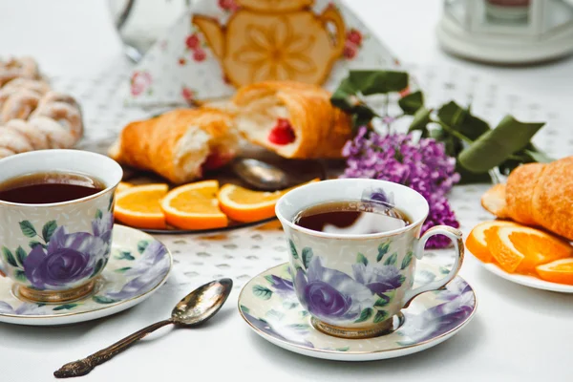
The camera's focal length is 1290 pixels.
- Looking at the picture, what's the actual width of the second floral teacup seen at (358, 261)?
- My estimate is 9.3 cm.
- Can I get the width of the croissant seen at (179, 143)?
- roughly 5.9 cm
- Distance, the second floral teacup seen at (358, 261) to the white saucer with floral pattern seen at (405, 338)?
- It comes to 5.6 cm.
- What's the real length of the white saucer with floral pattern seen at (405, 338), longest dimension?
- 13.7 cm end to end.
